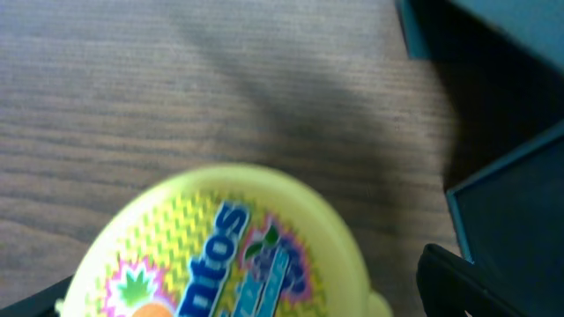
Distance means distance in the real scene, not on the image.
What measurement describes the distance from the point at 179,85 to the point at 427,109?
0.506 ft

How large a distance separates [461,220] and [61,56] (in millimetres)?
255

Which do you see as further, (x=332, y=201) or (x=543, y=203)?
(x=332, y=201)

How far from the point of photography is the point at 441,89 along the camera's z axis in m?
0.183

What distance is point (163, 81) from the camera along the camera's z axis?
6.96 inches

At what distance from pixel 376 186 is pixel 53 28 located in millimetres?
233

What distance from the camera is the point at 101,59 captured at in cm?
18.2

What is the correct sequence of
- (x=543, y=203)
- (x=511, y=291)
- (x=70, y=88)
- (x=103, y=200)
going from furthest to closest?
(x=70, y=88) > (x=103, y=200) > (x=543, y=203) > (x=511, y=291)

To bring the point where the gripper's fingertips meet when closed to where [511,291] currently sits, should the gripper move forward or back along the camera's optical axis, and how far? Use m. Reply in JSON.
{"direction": "back", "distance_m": 0.034}

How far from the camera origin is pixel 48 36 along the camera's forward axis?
0.188 meters

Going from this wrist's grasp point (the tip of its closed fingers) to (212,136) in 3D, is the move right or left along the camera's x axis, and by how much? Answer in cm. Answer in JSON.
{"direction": "left", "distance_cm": 3.9}

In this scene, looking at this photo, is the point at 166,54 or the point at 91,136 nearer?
the point at 91,136

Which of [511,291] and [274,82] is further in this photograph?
[274,82]

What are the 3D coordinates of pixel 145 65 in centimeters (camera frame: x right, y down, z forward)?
(-8.8, -5.9, 18.1)

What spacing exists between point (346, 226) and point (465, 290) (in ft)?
0.250

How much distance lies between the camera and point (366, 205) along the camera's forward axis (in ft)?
0.490

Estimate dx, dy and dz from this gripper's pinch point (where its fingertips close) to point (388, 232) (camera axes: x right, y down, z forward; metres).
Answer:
(0.054, 0.004, 0.049)

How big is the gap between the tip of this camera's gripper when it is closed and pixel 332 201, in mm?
62

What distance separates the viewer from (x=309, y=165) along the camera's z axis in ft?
0.517

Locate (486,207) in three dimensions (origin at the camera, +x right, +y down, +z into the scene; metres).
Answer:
(0.093, 0.022, 0.130)

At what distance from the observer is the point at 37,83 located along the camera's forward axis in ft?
0.566

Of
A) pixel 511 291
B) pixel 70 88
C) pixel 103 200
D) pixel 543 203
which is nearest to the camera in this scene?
pixel 511 291

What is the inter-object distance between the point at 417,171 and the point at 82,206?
6.99 inches

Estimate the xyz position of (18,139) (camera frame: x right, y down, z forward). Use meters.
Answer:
(-0.146, -0.011, 0.157)

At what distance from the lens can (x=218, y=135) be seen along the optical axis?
16.3cm

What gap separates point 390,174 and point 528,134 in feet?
0.306

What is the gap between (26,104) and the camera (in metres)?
0.166
